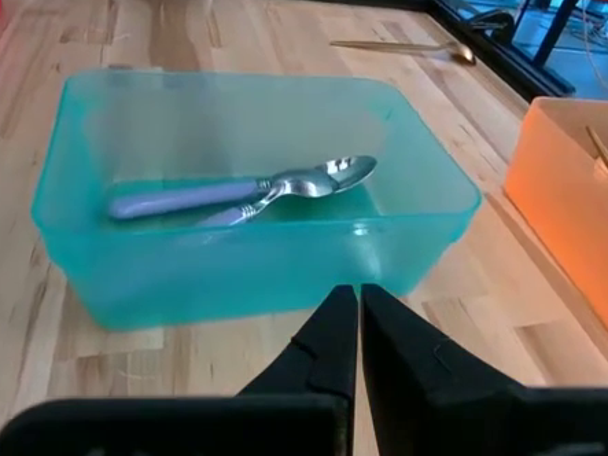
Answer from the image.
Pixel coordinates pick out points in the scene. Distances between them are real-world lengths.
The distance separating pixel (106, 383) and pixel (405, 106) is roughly 0.211 m.
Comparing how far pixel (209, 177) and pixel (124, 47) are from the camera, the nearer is pixel (209, 177).
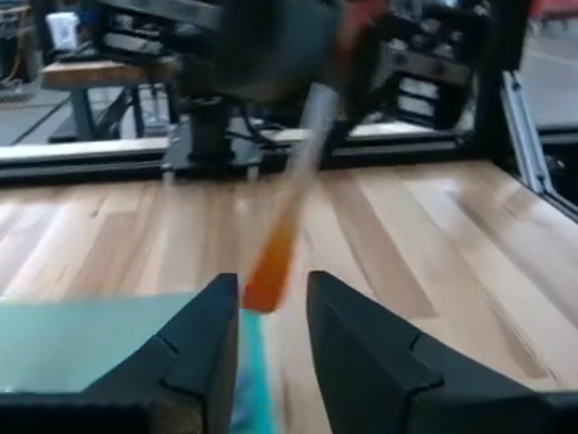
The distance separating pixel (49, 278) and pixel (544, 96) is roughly 3.840 m.
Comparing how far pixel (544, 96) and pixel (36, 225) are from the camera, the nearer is pixel (36, 225).
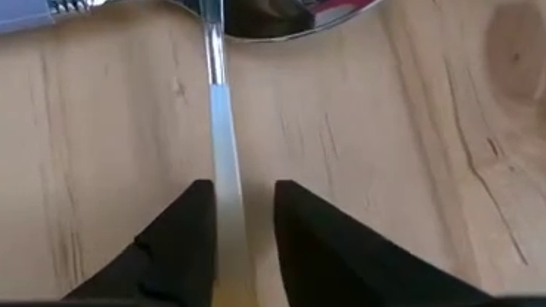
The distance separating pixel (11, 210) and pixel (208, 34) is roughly 0.056 m.
